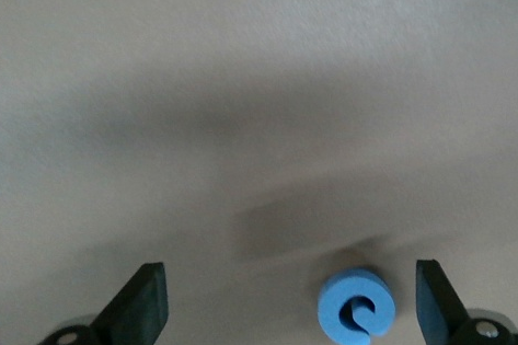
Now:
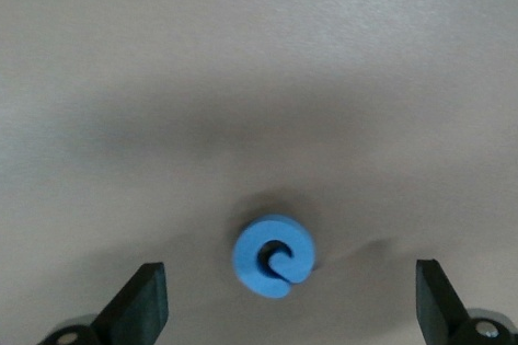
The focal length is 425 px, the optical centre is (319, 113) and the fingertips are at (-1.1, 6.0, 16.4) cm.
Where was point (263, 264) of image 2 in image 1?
[346, 318]
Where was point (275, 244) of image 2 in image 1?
[357, 298]
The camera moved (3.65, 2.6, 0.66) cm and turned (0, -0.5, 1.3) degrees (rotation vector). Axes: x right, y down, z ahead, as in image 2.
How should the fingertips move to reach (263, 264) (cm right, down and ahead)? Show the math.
Match in image 1: (346, 318)
Lens distortion: small
With the camera's turn undone = (346, 318) rotated by (0, 0.5, -1.3) degrees = (354, 317)
Shift in x = 354 − 263 = 91 px
Pixels from centre = 354 − 319 = 35 px
Depth = (focal length × move right − pixels from centre × move ahead) / shift = (425 × 3.65 − 35 × 0.66) / 91 = (1551.25 − 23.1) / 91 = 1528.15 / 91 = 16.8 cm
Right of the camera = (x − centre x) × depth / focal length = (263 − 319) × 16.8 / 425 = -2.2 cm
Down from the camera = (y − centre y) × depth / focal length = (264 − 113) × 16.8 / 425 = 6.0 cm
Offset = (right, down, depth) − fingertips = (-2.2, 6.0, 16.8) − (-1.1, 6.0, 16.4) = (-1.1, 0.0, 0.4) cm
Would closing now pinch that exact spot? yes
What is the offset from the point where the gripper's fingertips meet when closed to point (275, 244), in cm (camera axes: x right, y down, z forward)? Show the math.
Match in image 1: (357, 298)
Lens distortion: small
With the camera's turn undone = (357, 298) rotated by (0, 0.5, -1.3) degrees = (365, 297)
Shift in x = 365 − 275 = 90 px
Pixels from centre = 365 − 319 = 46 px
Depth = (focal length × move right − pixels from centre × move ahead) / shift = (425 × 3.65 − 46 × 0.66) / 90 = (1551.25 − 30.36) / 90 = 1520.89 / 90 = 16.9 cm
Right of the camera = (x − centre x) × depth / focal length = (275 − 319) × 16.9 / 425 = -1.7 cm
Down from the camera = (y − centre y) × depth / focal length = (244 − 113) × 16.9 / 425 = 5.2 cm
Offset = (right, down, depth) − fingertips = (-1.7, 5.2, 16.9) − (-1.1, 6.0, 16.4) = (-0.6, -0.8, 0.5) cm
Would closing now pinch that exact spot? maybe
